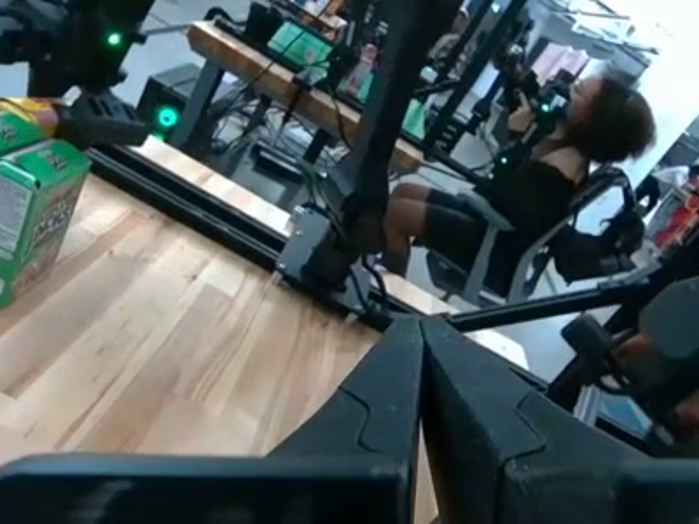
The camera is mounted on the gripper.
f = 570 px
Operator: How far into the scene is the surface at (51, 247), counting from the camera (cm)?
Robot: Roughly 49.5 cm.
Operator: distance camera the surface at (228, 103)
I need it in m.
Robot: It's 2.075 m away.
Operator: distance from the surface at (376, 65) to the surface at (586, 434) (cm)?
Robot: Best guess: 58.9 cm.
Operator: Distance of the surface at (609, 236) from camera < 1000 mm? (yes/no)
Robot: No.
